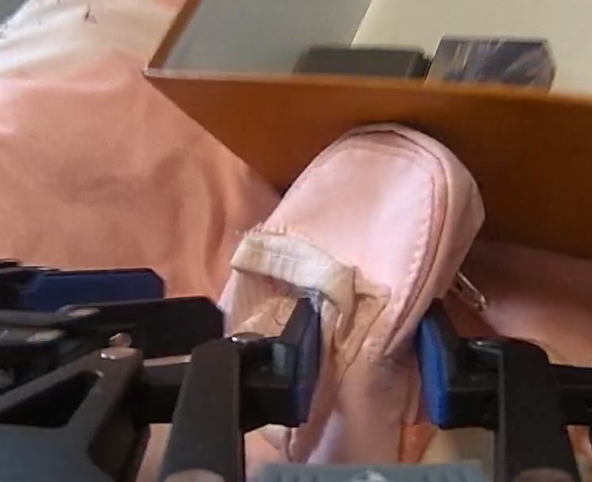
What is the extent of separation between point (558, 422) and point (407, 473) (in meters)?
0.022

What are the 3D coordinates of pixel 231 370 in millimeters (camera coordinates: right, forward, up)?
(-10, 90, -20)

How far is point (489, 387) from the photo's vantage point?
8.7 cm

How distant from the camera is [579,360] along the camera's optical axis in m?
0.201

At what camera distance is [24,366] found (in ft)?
0.438

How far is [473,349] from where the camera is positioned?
9.6 cm

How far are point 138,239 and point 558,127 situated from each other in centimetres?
21.7

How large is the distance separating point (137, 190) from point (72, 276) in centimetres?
9.7

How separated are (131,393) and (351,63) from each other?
0.800 ft

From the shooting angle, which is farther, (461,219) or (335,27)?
(335,27)

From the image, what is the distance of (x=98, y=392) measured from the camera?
0.270ft

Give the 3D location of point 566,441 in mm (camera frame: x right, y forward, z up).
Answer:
(31, 64, -25)

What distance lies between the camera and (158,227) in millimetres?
308

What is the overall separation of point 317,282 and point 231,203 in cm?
19.0

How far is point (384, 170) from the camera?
156 millimetres

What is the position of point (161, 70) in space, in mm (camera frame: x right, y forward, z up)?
(-57, 235, 68)

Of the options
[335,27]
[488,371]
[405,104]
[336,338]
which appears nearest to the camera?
[488,371]

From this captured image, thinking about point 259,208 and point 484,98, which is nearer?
point 484,98

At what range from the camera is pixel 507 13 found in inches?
11.53

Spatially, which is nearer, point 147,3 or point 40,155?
point 40,155

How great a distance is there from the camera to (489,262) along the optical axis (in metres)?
0.241

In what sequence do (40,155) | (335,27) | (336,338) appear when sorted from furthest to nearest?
1. (335,27)
2. (40,155)
3. (336,338)

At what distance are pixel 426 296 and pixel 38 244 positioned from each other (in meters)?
0.207
